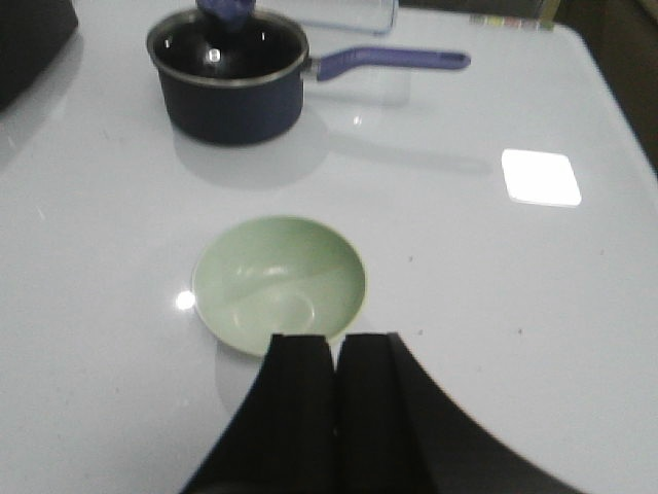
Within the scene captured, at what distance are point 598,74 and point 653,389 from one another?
49.7 cm

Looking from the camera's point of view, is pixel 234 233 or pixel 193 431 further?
pixel 234 233

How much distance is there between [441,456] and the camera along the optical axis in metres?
0.073

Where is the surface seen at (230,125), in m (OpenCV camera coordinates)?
(-0.102, -0.118, 0.545)

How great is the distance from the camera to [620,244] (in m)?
0.523

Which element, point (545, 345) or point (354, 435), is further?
point (545, 345)

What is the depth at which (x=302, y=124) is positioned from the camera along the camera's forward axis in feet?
2.010

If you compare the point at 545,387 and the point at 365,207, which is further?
the point at 365,207

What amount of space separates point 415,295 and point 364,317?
55 mm

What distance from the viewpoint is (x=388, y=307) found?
450 millimetres

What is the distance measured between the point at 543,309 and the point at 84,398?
389 millimetres

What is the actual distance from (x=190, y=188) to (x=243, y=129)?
88 mm

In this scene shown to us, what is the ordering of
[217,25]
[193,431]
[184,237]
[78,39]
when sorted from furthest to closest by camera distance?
[78,39] → [217,25] → [184,237] → [193,431]

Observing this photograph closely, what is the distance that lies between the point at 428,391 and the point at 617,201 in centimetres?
56.9

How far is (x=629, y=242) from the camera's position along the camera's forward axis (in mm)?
525

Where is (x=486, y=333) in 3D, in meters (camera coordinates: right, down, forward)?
(0.140, 0.086, 0.441)

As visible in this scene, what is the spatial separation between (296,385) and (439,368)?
0.350 metres

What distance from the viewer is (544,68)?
738 mm

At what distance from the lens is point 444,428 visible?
0.079 meters

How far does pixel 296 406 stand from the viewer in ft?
0.277

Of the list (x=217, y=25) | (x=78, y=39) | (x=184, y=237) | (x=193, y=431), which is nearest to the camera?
(x=193, y=431)

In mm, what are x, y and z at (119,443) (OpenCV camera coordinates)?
(-145, 147, 361)

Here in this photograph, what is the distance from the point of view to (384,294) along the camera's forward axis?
18.08 inches
